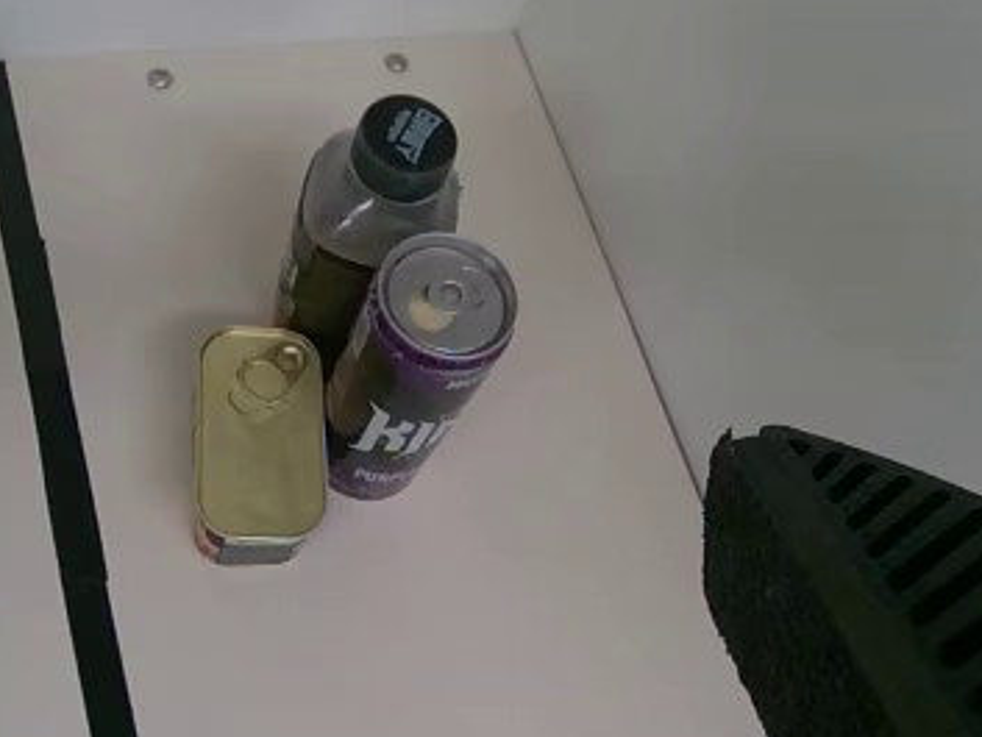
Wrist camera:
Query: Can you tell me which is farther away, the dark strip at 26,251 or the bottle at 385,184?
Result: the dark strip
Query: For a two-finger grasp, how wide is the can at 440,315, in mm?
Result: roughly 51 mm
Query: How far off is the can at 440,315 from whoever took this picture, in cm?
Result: roughly 40.8 cm
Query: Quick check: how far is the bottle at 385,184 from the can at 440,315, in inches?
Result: roughly 2.3 in
